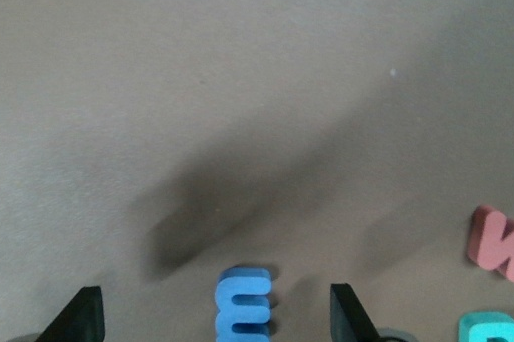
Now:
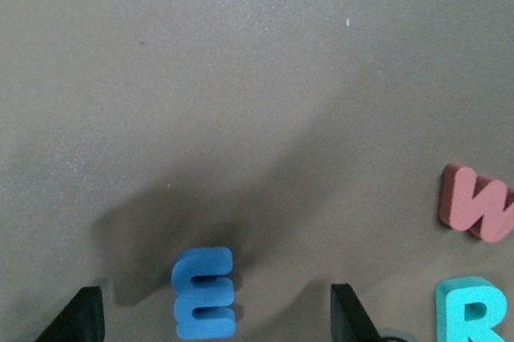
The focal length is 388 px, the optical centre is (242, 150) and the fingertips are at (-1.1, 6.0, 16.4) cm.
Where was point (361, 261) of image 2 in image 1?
[387, 286]
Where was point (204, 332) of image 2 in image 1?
out of view
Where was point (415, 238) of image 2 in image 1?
[442, 272]
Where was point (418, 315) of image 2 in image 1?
out of view
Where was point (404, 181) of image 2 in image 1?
[435, 218]
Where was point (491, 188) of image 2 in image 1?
out of view
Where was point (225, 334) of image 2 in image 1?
out of view
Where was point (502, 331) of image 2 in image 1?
out of view
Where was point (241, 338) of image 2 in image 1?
out of view
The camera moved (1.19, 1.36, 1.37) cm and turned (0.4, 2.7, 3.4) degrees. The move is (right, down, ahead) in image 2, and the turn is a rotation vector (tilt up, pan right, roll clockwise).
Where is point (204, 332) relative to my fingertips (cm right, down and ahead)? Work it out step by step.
In image 1: out of view, so can't triangulate
Estimated depth ≈ 15.5 cm
Right of the camera ≈ -1.6 cm
Down from the camera ≈ 7.4 cm
Offset = (right, down, depth) − fingertips = (-1.6, 7.4, 15.5) − (-1.1, 6.0, 16.4) = (-0.5, 1.4, -0.9) cm
Would the fingertips close on that exact spot? maybe
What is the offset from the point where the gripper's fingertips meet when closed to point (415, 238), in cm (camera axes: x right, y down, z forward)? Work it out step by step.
In image 1: (442, 272)
Lens distortion: small
Corrected for the turn = (442, 272) rotated by (-0.4, -2.7, -3.4) degrees = (427, 261)
Disparity in y = 261 − 238 = 23 px
Pixels from centre = 261 − 150 = 111 px
Depth = (focal length × move down − pixels from centre × move ahead) ÷ disparity = (388 × 1.36 − 111 × 1.37) ÷ 23 = (527.68 − 152.07) ÷ 23 = 375.61 ÷ 23 = 16.3 cm
Right of the camera = (x − centre x) × depth ÷ focal length = (415 − 242) × 16.3 ÷ 388 = 7.3 cm
Down from the camera = (y − centre y) × depth ÷ focal length = (238 − 150) × 16.3 ÷ 388 = 3.7 cm
Offset = (right, down, depth) − fingertips = (7.3, 3.7, 16.3) − (-1.1, 6.0, 16.4) = (8.4, -2.3, -0.1) cm
Would the fingertips close on that exact spot? no
